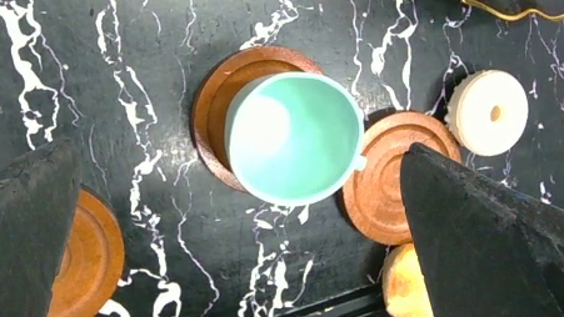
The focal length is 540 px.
Work out how far left or right the donut at <487, 117> is from the claw. Report lengths in centimeters. Answer in a sentence.

Measured sideways from the fingers, the position of the donut at <487, 117> is 19.4cm to the right.

what's the side-to-side gap from the fingers to the teal cup at <294, 116>
Report lengths in centimeters. Answer in a sentence.

The left-right offset of the teal cup at <294, 116> with respect to the end effector is 3.7cm to the right.

How far must the jaws travel forward to reach the level of the teal cup at <294, 116> in centimeters? Answer in a sentence.

Along the tool axis, the teal cup at <294, 116> sits beyond the tool tip by 15.2cm.

What's the fingertip-to-target distance if the target is the brown saucer at <405, 129> in centimeters? Answer in a sentence.

Measured from the fingertips, the brown saucer at <405, 129> is 31.0cm away.

Distance the end effector must still advance to draw level with the donut at <487, 117> in centimeters? Answer in a sentence.

The gripper's remaining advance to be level with the donut at <487, 117> is 17.2cm.

